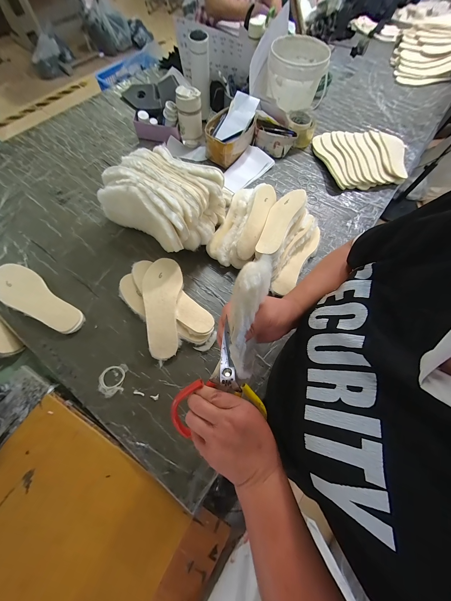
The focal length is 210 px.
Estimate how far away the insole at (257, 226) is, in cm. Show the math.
Edges: (269, 184), (243, 261)
Actual size ≈ 23.5 cm
Apparent size = √((269 - 243)² + (261 - 184)²) = 81 px
Distance from the camera = focal length · actual size / apparent size = 210 · 23.5 / 81 = 60.9 cm
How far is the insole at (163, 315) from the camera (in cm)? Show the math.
Edges: (161, 258), (161, 360)
Actual size ≈ 26.2 cm
Apparent size = 360 - 258 = 102 px
Distance from the camera = focal length · actual size / apparent size = 210 · 26.2 / 102 = 53.9 cm
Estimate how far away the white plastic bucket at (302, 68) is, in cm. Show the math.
Edges: (298, 34), (298, 110)
Actual size ≈ 28.4 cm
Apparent size = 110 - 34 = 76 px
Distance from the camera = focal length · actual size / apparent size = 210 · 28.4 / 76 = 78.5 cm
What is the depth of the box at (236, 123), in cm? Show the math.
Edges: (259, 99), (207, 158)
Actual size ≈ 28.5 cm
Apparent size = √((259 - 207)² + (158 - 99)²) = 79 px
Distance from the camera = focal length · actual size / apparent size = 210 · 28.5 / 79 = 75.8 cm
